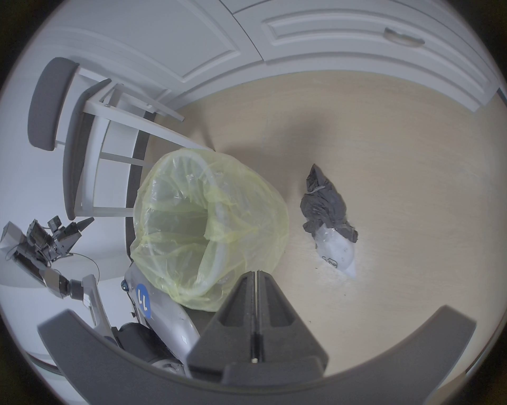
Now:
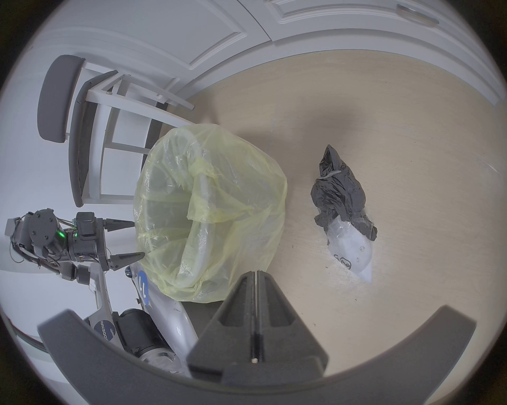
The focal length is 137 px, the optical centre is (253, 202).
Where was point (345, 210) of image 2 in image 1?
[329, 219]
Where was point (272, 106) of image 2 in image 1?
[262, 123]
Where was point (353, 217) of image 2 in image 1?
[336, 224]
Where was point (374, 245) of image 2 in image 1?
[356, 246]
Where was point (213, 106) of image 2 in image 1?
[204, 120]
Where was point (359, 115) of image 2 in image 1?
[340, 133]
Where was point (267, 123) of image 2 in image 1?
[257, 140]
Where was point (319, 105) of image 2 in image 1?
[305, 124]
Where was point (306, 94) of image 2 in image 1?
[293, 113]
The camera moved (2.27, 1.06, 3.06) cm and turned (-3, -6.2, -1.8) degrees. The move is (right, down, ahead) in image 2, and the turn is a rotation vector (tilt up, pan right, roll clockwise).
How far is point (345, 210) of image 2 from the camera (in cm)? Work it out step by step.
In image 1: (329, 219)
Lens distortion: too large to triangulate
Estimated depth ≈ 17.0 cm
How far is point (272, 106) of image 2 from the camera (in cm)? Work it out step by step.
In image 1: (262, 123)
Lens distortion: too large to triangulate
Estimated depth ≈ 34.2 cm
